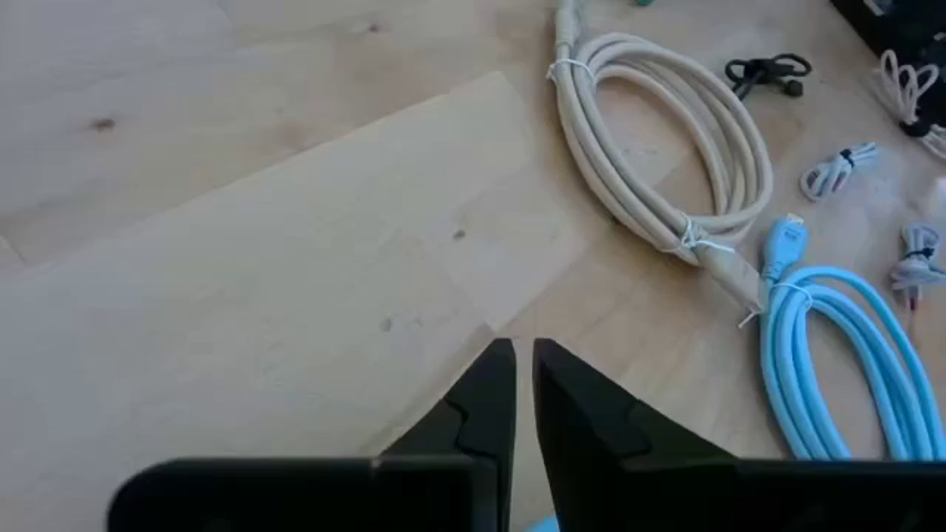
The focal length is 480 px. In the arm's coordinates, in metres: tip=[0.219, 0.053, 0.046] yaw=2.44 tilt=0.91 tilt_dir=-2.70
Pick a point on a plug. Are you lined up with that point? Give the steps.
Plug: pixel (787, 241)
Going straight down, the gripper lands at: (432, 396)
Gap right in the image ≈ 0.195 m
Gap up in the image ≈ 0.097 m
Image right, in the arm's axes = (cos(yaw), sin(yaw)) = (cos(2.44), sin(2.44)) = (-0.764, 0.645)
Image up, in the arm's axes = (-sin(yaw), cos(yaw)) = (-0.645, -0.764)
Move = gap right · image right + gap up · image up = 0.195 · (-0.764, 0.645) + 0.097 · (-0.645, -0.764) = (-0.212, 0.052) m
Target = tip + move = (0.219, 0.053) + (-0.212, 0.052) = (0.007, 0.105) m
Distance to move = √((-0.212)² + 0.052²) = 0.218 m
Lined up (within 0.02 m)? 0.218 ≥ 0.02, so no
